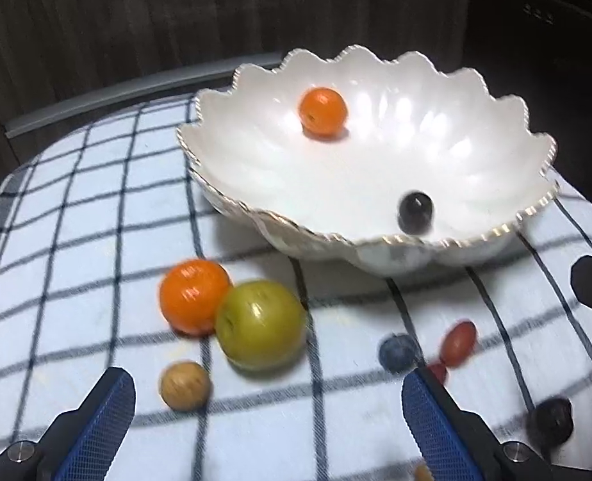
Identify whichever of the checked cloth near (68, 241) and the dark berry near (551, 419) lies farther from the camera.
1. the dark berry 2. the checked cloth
2
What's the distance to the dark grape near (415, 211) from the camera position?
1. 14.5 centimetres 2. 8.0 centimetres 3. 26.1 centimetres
3
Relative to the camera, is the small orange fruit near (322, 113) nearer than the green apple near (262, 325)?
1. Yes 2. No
2
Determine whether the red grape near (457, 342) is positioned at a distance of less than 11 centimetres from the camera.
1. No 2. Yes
1
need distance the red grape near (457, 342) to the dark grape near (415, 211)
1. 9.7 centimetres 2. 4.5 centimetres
1
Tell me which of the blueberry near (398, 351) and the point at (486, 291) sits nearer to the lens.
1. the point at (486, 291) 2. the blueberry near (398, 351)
2
